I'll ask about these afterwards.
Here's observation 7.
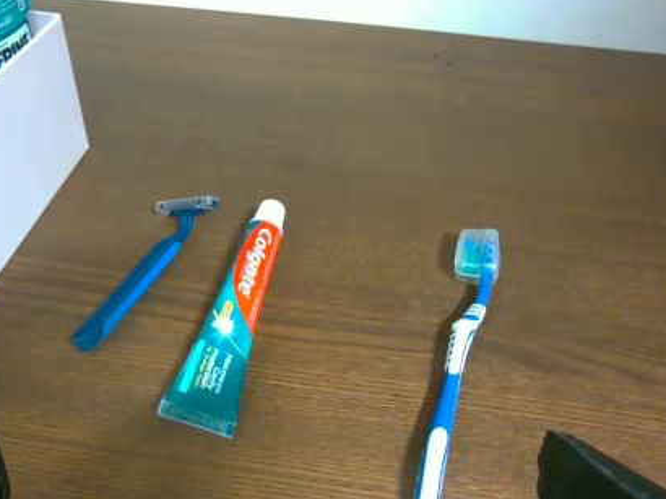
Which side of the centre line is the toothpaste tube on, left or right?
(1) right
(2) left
(2) left
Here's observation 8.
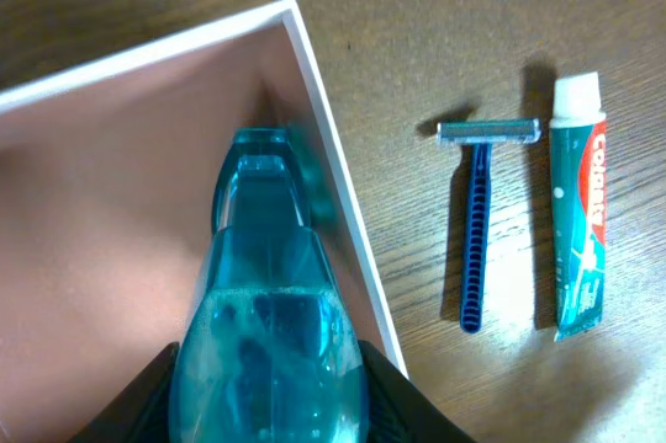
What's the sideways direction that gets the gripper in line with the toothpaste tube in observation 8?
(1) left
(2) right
(2) right
